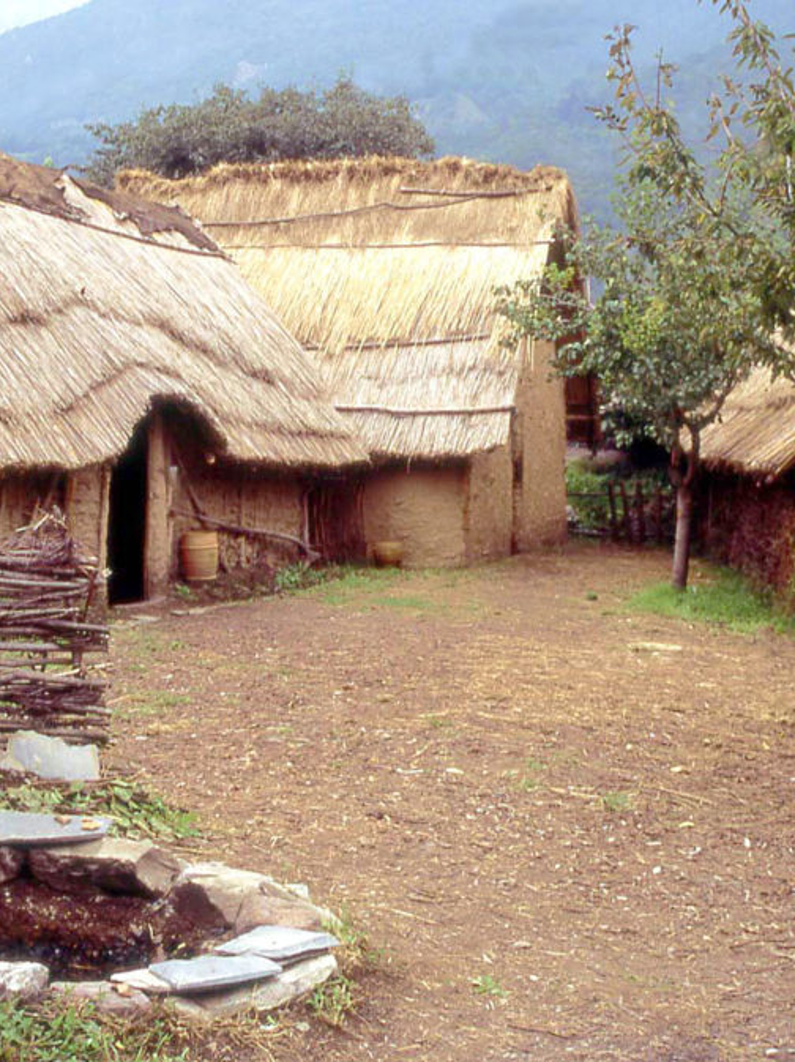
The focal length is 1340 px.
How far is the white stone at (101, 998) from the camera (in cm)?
404.7
